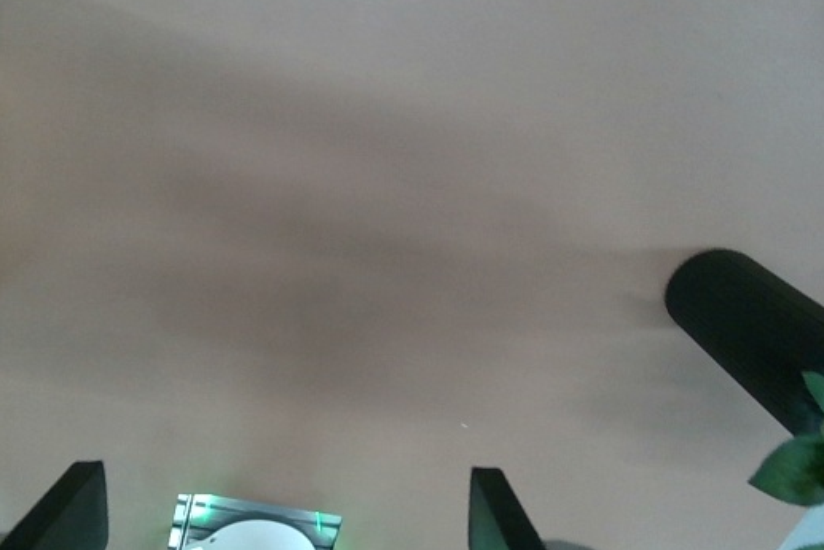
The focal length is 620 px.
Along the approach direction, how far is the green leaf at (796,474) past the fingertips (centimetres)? 23.3
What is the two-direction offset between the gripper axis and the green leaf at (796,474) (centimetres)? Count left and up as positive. (-32.5, -11.8)
